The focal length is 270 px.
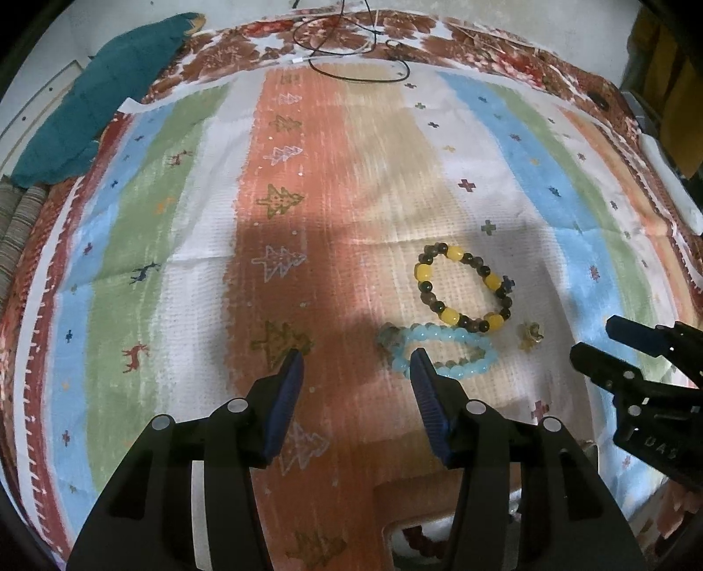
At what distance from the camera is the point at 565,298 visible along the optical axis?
0.206m

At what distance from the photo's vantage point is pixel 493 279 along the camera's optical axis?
8.31 inches

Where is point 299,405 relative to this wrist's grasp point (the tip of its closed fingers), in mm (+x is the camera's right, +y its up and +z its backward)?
(-37, -40, -31)

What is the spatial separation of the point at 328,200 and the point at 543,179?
0.929ft

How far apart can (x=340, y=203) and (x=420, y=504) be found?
0.252 m

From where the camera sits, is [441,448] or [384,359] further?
[384,359]

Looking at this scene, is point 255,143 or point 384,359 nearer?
point 384,359

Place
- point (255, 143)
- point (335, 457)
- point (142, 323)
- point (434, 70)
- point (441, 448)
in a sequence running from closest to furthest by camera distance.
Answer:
point (441, 448) → point (335, 457) → point (142, 323) → point (255, 143) → point (434, 70)

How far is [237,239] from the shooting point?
0.697 ft

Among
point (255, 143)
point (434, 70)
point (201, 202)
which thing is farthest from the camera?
point (434, 70)

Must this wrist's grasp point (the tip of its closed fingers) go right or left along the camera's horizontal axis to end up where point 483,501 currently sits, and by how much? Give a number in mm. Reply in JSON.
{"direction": "right", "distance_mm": 28}

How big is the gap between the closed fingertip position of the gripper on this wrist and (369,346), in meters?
0.057

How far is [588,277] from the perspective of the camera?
21.7cm

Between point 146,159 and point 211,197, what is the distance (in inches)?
7.27

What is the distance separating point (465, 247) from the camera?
22.3 cm

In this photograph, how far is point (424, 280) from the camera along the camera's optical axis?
21.0 centimetres

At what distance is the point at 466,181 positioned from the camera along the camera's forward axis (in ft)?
0.842

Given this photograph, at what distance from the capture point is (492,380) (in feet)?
0.590

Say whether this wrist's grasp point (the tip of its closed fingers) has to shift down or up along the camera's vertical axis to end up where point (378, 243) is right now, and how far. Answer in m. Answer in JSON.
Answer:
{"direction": "up", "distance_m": 0.074}

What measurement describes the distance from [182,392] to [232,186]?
0.195m

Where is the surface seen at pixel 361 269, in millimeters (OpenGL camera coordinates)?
(4, 16, -210)

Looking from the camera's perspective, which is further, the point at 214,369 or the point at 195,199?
the point at 195,199

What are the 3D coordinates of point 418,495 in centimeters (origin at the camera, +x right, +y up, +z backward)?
(4.3, -14.2, -14.4)

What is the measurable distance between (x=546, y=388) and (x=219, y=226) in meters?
0.319

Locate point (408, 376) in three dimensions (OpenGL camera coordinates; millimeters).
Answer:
(36, -60, -178)

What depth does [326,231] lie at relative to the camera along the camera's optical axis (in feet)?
0.731

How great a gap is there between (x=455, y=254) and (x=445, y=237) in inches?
0.73
